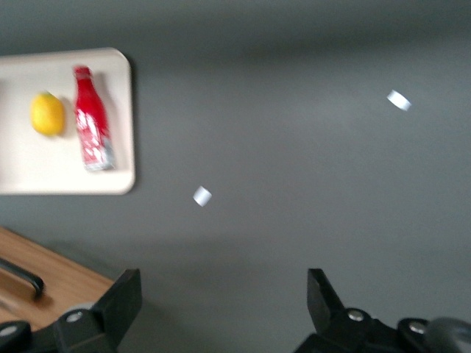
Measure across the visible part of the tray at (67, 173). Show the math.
True size: about 27.7 cm
Opposite edges: (67, 52), (68, 194)
Size in the image = sqrt((68 - 67)^2 + (194 - 52)^2) = 142 px
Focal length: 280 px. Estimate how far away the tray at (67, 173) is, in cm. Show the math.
Distance from the camera = focal length * true size / size in the image = 280 * 27.7 / 142 = 54.6 cm
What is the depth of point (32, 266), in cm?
51.0
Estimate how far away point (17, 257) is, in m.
0.52
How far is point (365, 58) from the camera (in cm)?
48.2
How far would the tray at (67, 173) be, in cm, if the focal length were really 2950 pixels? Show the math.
Distance from the camera = focal length * true size / size in the image = 2950 * 27.7 / 142 = 575.5 cm
